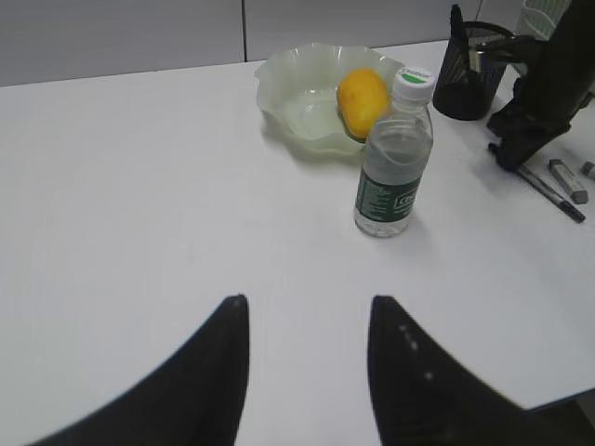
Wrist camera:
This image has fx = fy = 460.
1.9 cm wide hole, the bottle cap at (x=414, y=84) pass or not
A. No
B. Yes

A.

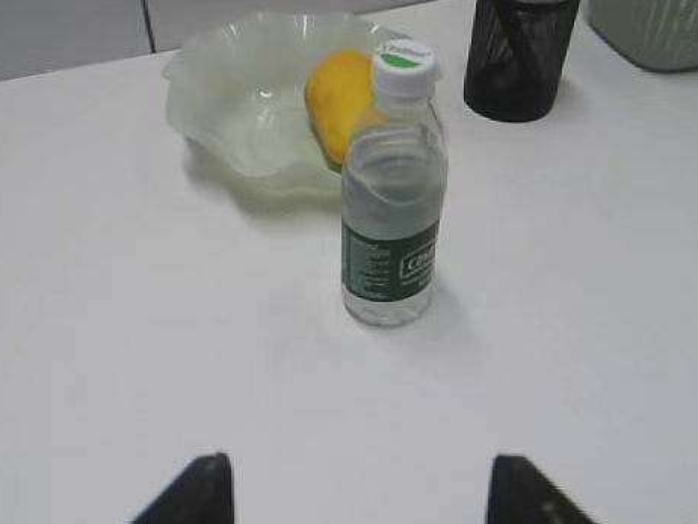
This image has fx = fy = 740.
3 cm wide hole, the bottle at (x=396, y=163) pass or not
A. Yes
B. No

B.

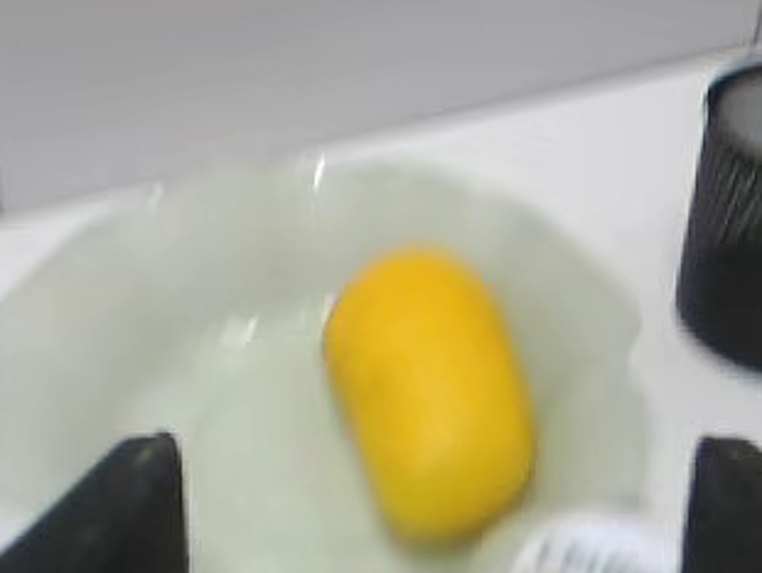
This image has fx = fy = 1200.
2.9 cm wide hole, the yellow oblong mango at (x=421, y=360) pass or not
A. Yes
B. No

B.

